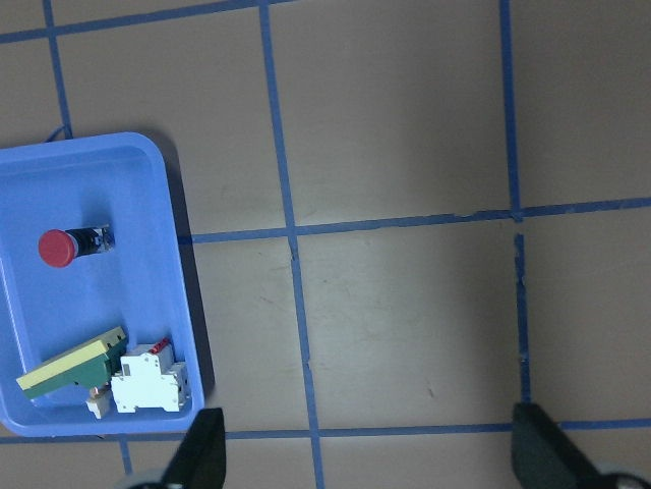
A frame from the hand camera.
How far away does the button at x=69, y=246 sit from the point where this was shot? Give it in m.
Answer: 0.465 metres
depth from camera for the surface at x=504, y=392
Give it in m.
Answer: 0.525 metres
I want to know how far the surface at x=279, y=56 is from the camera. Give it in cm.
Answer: 49.2 centimetres
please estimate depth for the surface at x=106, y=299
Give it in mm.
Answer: 550 millimetres
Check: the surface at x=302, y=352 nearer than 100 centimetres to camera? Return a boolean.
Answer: True
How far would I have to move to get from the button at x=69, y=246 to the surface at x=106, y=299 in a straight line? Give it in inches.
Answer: 4.1 inches
